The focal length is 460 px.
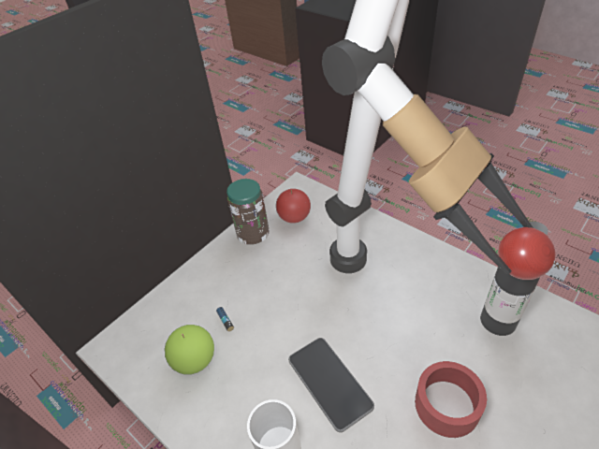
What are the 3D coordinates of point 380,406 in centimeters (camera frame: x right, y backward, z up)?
(12.5, -71.9, -28.2)

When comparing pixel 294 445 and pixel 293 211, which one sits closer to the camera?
pixel 294 445

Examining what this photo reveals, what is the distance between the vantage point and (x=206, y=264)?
94.9cm

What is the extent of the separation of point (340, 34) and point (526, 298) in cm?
137.8

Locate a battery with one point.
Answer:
(225, 319)

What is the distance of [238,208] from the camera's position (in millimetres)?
896

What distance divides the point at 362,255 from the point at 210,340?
0.322m

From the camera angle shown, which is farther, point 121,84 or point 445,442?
point 121,84

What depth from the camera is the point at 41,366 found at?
154.2 cm

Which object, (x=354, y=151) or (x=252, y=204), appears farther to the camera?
(x=252, y=204)

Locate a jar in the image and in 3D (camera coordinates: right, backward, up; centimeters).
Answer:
(248, 210), at (-9.9, -90.0, 2.6)

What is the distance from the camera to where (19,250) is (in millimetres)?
969

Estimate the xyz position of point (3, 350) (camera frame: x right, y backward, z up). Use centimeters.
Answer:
(-102.0, -159.7, -43.3)

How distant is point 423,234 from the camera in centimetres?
95.9

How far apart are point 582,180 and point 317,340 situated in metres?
1.687

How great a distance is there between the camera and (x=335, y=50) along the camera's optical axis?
49.7 cm

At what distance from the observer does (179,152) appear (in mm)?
1195

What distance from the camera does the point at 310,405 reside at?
72.8 centimetres

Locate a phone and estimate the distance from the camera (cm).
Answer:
[331,384], 74.1 cm

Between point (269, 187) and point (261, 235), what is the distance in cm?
114.1
